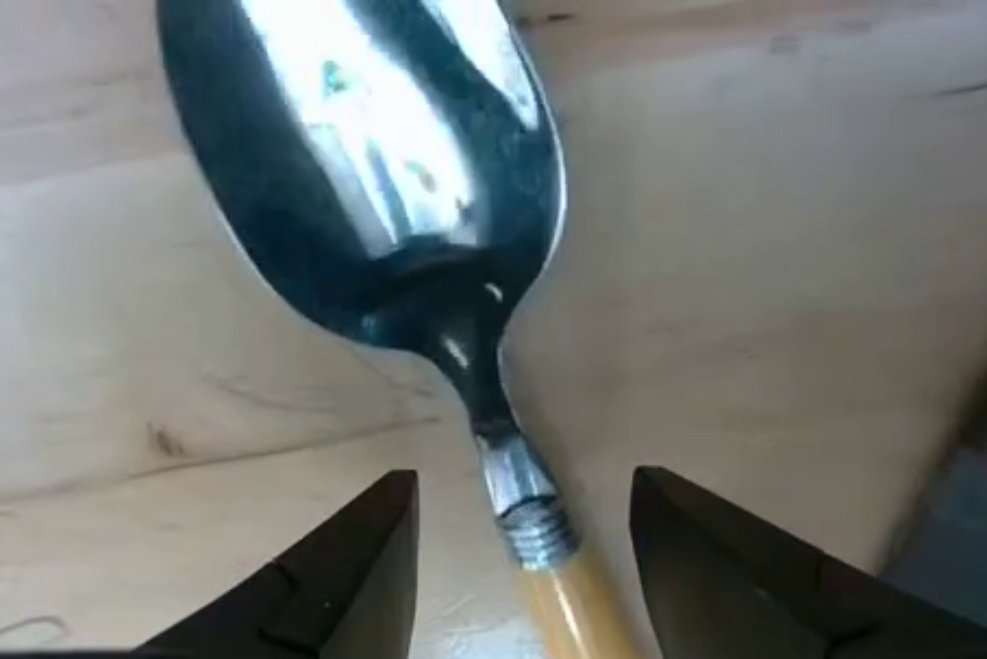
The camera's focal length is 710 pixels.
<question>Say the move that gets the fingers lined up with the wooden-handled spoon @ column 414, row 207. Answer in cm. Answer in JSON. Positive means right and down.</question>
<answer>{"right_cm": -1.8, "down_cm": -4.5}</answer>
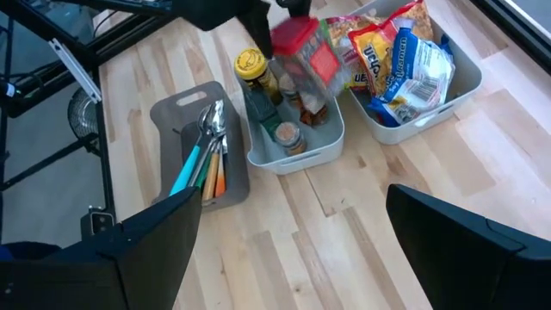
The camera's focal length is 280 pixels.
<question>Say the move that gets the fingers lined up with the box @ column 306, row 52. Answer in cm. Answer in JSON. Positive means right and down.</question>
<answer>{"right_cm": 2.3, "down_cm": -5.1}</answer>
